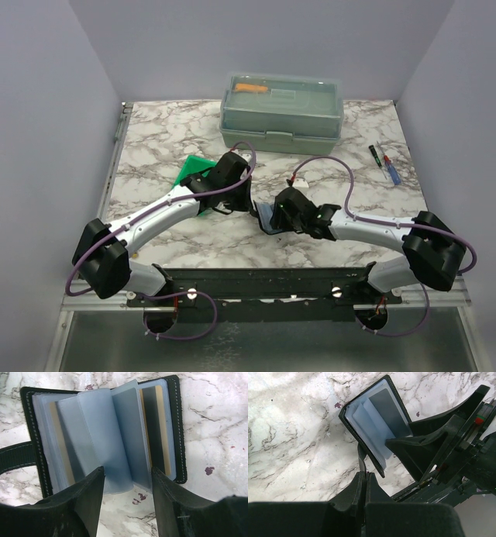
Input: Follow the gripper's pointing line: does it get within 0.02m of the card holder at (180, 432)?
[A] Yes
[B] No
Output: [B] No
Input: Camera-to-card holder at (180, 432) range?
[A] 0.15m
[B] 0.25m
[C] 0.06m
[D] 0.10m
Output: [A] 0.15m
